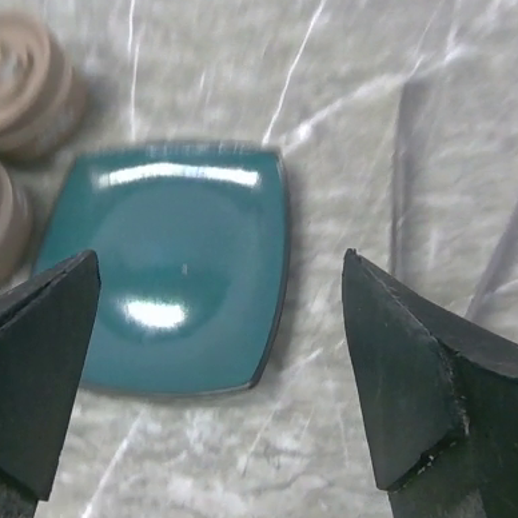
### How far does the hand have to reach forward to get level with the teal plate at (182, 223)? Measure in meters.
0.150 m or so.

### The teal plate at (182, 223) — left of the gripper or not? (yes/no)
Yes

